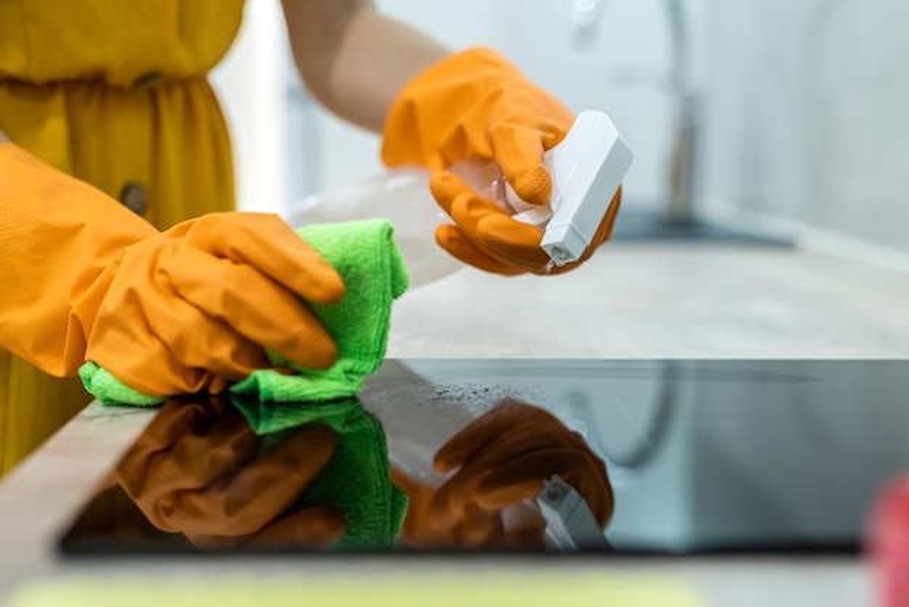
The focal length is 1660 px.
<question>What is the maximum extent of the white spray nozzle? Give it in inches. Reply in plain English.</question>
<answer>Lengthwise, the white spray nozzle comes in at around 3.5 inches.</answer>
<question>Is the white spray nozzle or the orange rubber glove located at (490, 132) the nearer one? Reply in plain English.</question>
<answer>Of the white spray nozzle and the orange rubber glove located at (490, 132), the one in front from the camera's view is the white spray nozzle.</answer>
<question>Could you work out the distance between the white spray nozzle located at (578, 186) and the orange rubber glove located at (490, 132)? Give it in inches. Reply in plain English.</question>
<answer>A string stretched from the white spray nozzle located at (578, 186) to the orange rubber glove located at (490, 132) would measure 7.0 inches.</answer>
